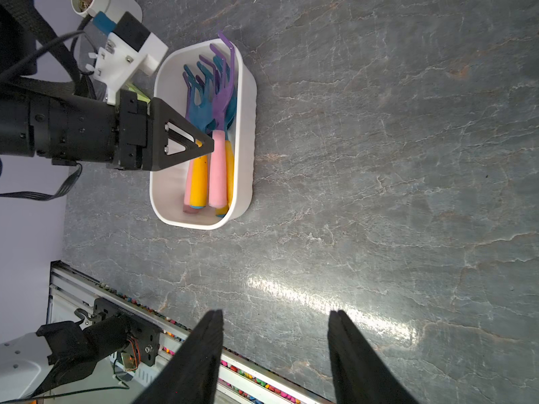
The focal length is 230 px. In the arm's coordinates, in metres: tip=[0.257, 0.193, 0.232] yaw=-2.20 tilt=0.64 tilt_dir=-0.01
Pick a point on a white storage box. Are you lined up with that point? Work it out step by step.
White storage box: pixel (167, 180)
Spot straight below the gripper: (341, 246)
Error right in the image ≈ -0.272 m
Error up in the image ≈ 0.088 m
Image right, in the arm's axes = (cos(yaw), sin(yaw)) = (cos(-2.20), sin(-2.20)) = (-0.589, -0.808)
Image up, in the arm's axes = (-sin(yaw), cos(yaw)) = (0.808, -0.589)
Move = error right × image right + error up × image up = -0.272 × (-0.589, -0.808) + 0.088 × (0.808, -0.589) = (0.231, 0.168) m
Target = tip + move = (0.257, 0.193) + (0.231, 0.168) = (0.488, 0.361) m
Length of the move = √(0.231² + 0.168²) = 0.286 m
Lined up (within 0.02 m)? 0.286 ≥ 0.02, so no
